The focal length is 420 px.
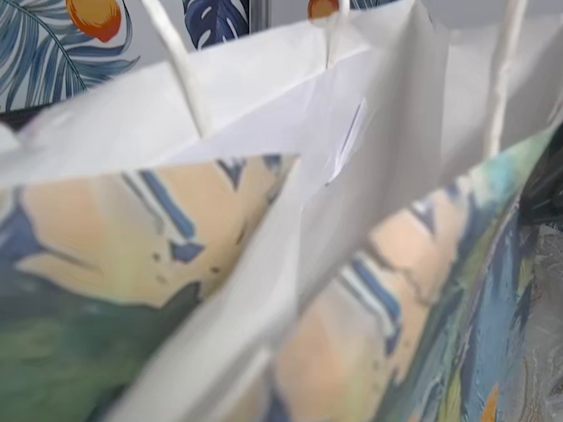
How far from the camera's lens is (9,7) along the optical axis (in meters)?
0.59

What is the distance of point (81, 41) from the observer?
67.3 cm

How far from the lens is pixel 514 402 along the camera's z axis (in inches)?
13.60

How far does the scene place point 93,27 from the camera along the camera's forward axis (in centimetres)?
67.7
